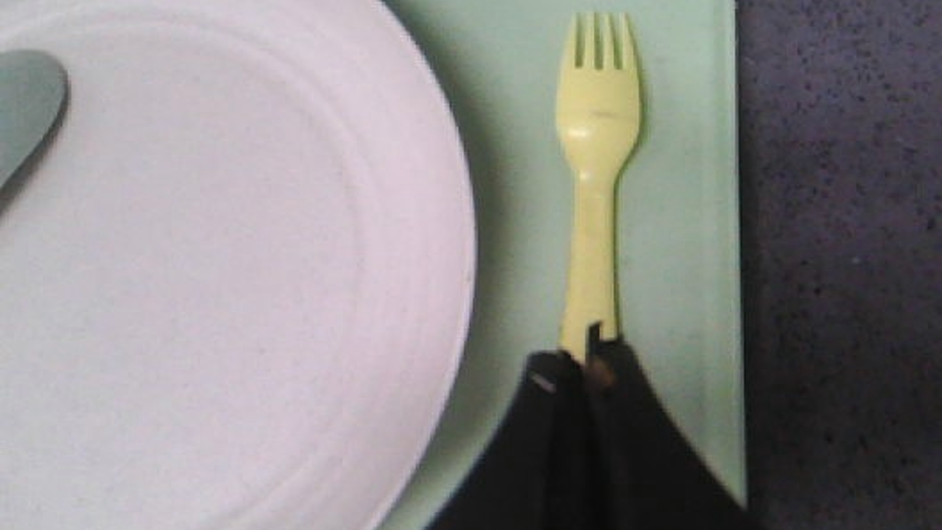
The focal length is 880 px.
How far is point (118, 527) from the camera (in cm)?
24.0
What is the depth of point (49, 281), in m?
0.26
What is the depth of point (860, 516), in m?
0.24
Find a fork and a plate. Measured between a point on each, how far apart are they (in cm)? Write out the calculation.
Fork: pixel (600, 99), depth ~ 26.3 cm
Plate: pixel (239, 232), depth ~ 26.0 cm
Gap in the image plane ~ 11.4 cm
Depth gap = 26.3 - 26.0 = 0.3 cm
Distance = sqrt(gap in the image plane**2 + depth gap**2) = sqrt(11.4**2 + 0.3**2) = 11.4 cm
